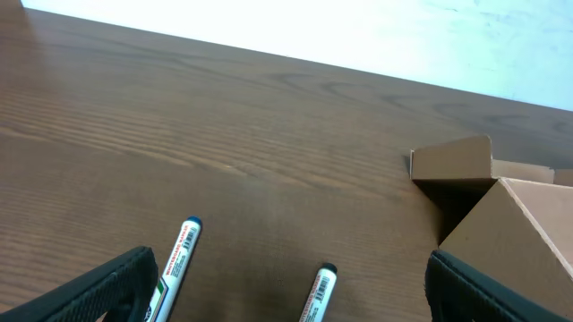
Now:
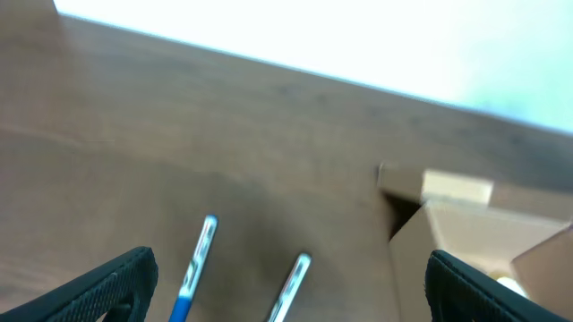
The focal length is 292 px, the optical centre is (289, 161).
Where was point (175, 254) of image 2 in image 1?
hidden
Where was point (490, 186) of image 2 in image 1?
[550, 169]
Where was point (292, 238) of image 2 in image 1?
[306, 248]
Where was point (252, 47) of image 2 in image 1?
[245, 37]
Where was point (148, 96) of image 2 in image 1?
[120, 85]
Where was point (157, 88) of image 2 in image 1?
[132, 78]
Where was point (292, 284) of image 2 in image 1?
[314, 310]
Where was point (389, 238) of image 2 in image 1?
[439, 241]
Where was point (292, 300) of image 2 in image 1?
out of view
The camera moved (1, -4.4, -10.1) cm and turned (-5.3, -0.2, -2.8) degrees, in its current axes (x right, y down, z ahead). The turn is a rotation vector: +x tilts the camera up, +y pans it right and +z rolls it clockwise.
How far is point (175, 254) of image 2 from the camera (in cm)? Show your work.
Match in image 1: hidden, so can't triangulate
Depth by eye ≈ 33.6 cm
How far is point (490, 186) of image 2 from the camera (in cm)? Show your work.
Match in image 1: (550, 169)
Lens distortion: small
Without the rotation = (550, 169) rotated by (5.3, 0.2, 2.8) degrees = (552, 155)
Parallax in x = 552 − 490 = 62 px
Pixels from centre = 552 − 289 = 263 px
Depth = (focal length × move right − pixels from centre × move ahead) ÷ parallax = (292 × 1 − 263 × (-10.1)) ÷ 62 = (292 − (-2656.3)) ÷ 62 = 2948.3 ÷ 62 = 47.6 cm
